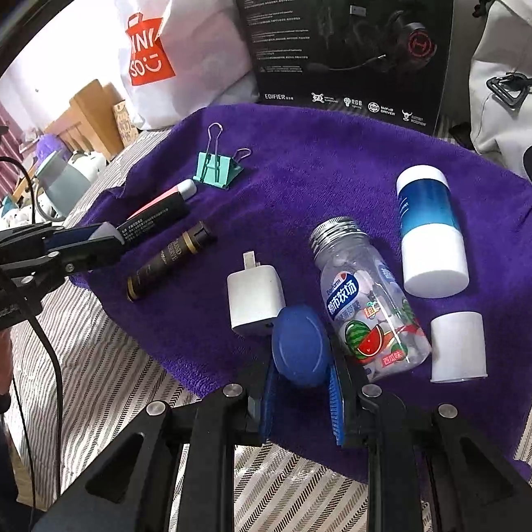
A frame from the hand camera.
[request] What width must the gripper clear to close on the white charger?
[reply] ~2.7 centimetres
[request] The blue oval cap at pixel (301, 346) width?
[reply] ~2.3 centimetres
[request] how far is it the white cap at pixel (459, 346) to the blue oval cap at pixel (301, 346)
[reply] ~7.0 centimetres
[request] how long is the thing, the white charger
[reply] ~4.5 centimetres
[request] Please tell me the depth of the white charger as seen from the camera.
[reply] ~11.6 centimetres
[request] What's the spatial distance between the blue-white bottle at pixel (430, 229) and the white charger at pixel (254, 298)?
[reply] ~9.3 centimetres
